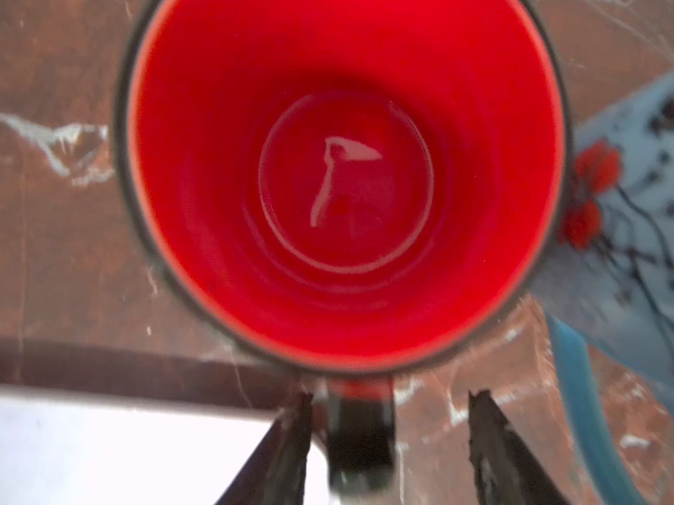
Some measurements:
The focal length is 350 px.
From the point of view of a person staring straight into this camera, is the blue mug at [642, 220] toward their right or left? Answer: Left.
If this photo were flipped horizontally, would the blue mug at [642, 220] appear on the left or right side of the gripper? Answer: Left.
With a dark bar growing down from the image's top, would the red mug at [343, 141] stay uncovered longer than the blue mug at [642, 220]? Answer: No.
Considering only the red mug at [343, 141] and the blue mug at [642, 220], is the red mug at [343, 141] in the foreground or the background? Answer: The background.
